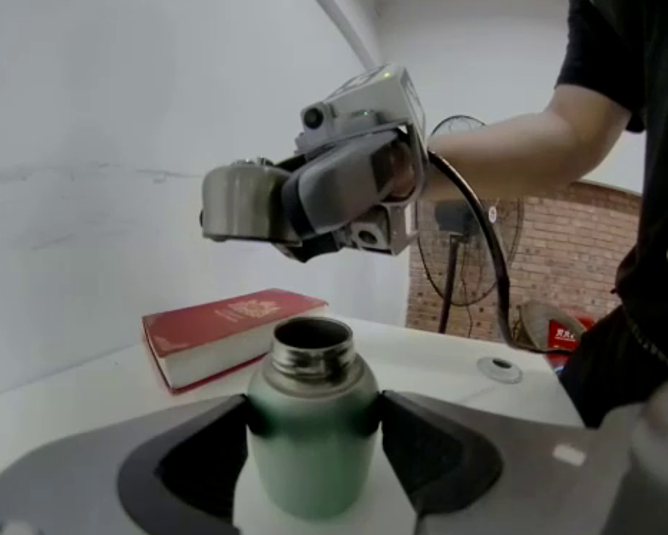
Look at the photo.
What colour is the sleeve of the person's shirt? black
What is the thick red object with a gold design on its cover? a book
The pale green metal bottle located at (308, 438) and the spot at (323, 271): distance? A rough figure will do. Approx. 0.75 m
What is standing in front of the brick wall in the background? a fan
